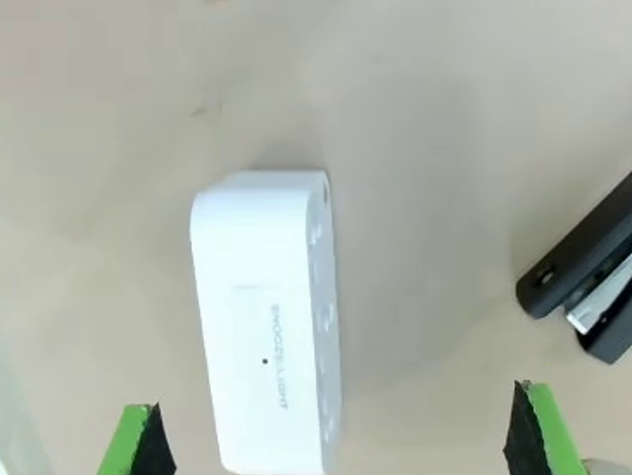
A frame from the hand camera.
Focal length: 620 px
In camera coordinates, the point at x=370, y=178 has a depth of 0.295 m.
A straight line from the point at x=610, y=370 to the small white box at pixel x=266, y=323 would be 0.183 m long.
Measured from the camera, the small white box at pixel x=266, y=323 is 0.246 m away.
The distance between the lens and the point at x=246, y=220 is 0.240 m.
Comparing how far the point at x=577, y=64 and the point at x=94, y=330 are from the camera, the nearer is the point at x=577, y=64.
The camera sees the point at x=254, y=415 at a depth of 0.260 m.
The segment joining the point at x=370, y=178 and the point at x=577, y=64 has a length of 0.112 m.
